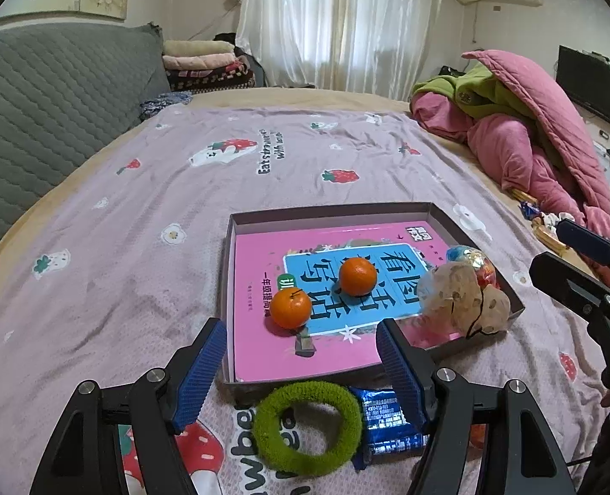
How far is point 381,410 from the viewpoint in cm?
15.7

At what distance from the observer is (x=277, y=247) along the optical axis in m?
0.32

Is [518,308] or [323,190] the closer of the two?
[518,308]

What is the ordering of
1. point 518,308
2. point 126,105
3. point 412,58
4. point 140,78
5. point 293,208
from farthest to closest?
point 412,58 > point 140,78 > point 126,105 > point 293,208 > point 518,308

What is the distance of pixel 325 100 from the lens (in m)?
1.13

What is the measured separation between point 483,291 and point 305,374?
15.7cm

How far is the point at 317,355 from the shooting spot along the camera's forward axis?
211 mm

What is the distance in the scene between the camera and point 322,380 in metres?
0.17

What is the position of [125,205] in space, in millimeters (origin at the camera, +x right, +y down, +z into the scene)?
(-306, -73, 368)

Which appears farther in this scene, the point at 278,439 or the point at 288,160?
the point at 288,160

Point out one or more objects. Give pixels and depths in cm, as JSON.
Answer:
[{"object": "shallow box", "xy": [334, 209], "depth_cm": 35.6}]

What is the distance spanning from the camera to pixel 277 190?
43.1 centimetres

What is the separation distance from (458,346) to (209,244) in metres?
0.30

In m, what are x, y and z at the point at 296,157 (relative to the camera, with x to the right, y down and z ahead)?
(-0.017, -0.192, 0.535)

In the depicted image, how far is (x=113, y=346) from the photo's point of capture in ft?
0.64

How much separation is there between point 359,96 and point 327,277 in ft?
4.74

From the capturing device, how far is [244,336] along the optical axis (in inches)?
8.73

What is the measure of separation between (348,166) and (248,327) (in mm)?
406
